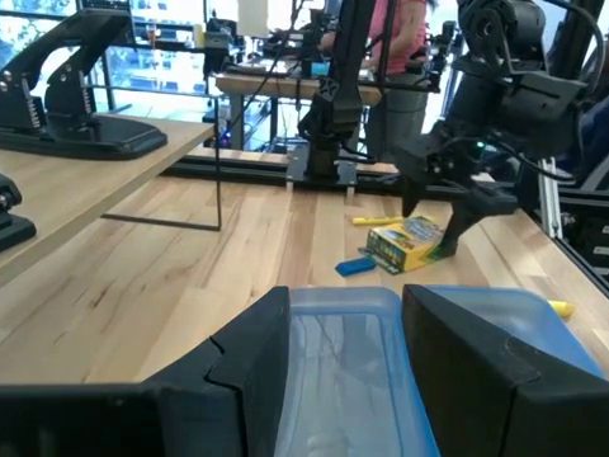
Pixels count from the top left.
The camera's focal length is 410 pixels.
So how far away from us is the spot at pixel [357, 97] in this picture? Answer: approx. 66.2 cm
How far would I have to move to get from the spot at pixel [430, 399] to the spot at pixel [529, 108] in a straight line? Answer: approx. 41.0 cm
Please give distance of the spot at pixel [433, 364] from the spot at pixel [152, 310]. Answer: approx. 38.3 cm
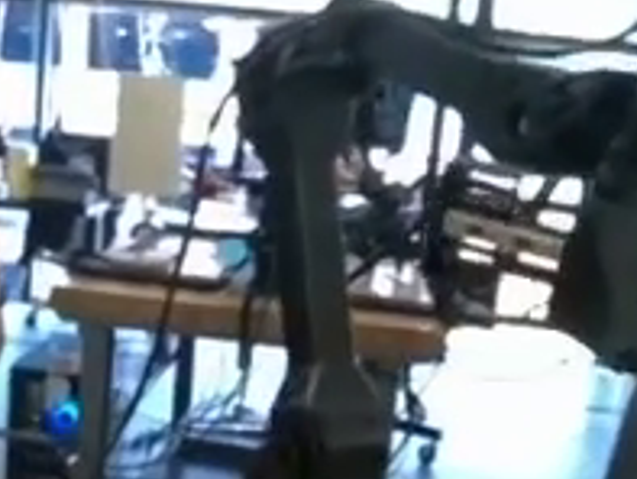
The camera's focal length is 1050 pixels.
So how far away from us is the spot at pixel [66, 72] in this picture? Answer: approx. 417.1 cm
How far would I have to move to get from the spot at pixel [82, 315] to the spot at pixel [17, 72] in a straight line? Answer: approx. 237.5 cm
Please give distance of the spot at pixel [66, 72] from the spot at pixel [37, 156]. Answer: approx. 52.4 cm
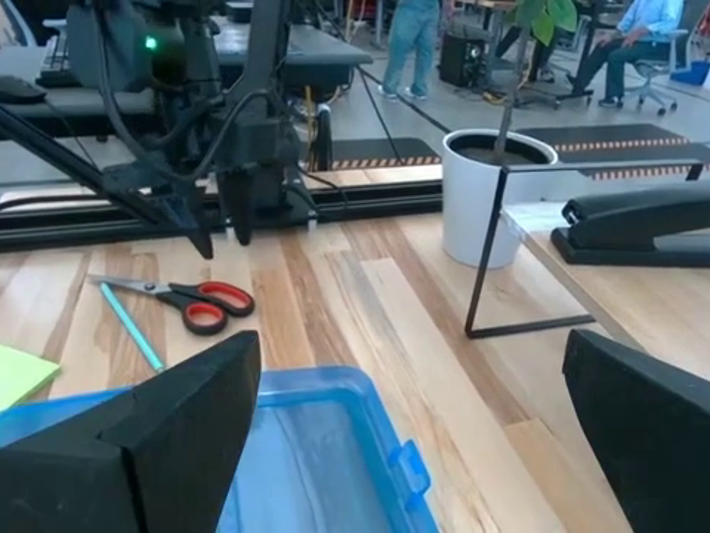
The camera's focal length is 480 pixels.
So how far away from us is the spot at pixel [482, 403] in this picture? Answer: approx. 41.6 cm
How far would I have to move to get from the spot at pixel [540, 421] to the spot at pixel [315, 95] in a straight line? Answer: approx. 89.1 cm
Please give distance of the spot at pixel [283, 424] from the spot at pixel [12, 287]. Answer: approx. 35.9 cm
